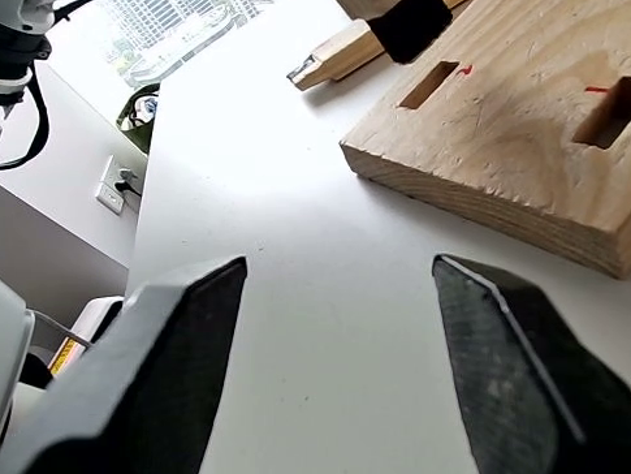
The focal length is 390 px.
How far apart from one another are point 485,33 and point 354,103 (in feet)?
0.323

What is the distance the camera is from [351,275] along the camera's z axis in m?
0.186

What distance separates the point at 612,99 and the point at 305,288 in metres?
0.149

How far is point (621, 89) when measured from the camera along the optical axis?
0.463 ft

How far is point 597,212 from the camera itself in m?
0.117

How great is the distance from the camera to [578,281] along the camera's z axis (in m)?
0.131

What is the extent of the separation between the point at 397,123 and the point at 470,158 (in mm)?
52

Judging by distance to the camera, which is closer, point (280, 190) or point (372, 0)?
point (372, 0)

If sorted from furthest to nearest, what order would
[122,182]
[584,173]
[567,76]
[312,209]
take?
[122,182], [312,209], [567,76], [584,173]

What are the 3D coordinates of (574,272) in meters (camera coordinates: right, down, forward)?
(0.090, 0.013, 0.133)

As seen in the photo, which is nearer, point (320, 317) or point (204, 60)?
point (320, 317)

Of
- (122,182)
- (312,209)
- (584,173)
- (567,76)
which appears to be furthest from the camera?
(122,182)

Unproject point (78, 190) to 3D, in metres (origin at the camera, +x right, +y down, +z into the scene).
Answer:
(-0.651, -0.127, 1.137)

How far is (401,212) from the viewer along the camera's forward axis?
19.3 centimetres

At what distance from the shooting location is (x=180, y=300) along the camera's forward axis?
0.071 meters

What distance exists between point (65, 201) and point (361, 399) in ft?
3.817

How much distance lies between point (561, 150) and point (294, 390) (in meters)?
0.138

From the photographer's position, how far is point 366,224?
0.657 feet

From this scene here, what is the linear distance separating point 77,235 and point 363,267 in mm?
1087

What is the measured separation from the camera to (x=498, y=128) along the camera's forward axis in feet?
0.519

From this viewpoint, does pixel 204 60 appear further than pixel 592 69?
Yes

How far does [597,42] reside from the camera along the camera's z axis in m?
0.156

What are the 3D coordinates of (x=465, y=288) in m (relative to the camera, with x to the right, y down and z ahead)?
(0.031, 0.011, 0.081)
